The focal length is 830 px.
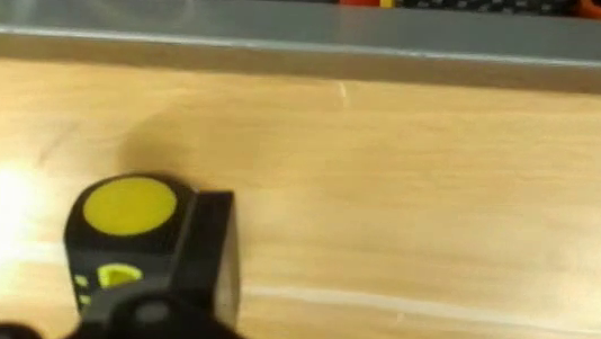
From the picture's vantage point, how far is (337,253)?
0.716 feet

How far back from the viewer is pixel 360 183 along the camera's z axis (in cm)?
20.9

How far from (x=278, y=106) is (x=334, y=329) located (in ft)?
0.220

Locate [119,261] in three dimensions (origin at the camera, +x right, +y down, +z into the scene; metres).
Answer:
(-0.039, 0.020, 0.180)

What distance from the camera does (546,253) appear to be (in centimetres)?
21.2

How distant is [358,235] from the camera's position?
0.215 meters

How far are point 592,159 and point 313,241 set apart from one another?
74 mm

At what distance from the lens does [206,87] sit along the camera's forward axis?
20.1 centimetres

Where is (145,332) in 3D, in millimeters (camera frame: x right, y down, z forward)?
(-20, 21, 107)

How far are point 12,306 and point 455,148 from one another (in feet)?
0.415

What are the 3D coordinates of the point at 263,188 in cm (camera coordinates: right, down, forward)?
(-0.9, 0.5, 21.2)

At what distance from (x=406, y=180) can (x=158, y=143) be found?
0.063m

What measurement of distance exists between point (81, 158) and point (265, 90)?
5.0cm

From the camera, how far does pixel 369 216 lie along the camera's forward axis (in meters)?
0.213

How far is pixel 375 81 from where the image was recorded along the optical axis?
0.651 feet

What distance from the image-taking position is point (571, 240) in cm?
21.0

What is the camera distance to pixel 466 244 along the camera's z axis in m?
0.214

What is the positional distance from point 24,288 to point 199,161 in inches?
2.45
